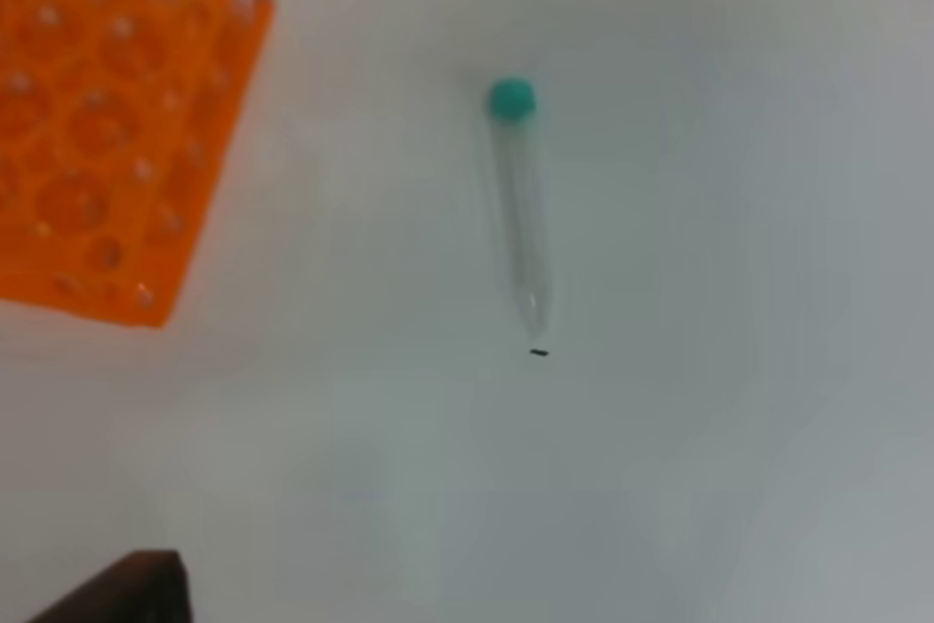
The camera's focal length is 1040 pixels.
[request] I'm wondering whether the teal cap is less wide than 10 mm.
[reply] No
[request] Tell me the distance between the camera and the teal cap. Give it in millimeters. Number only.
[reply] 485
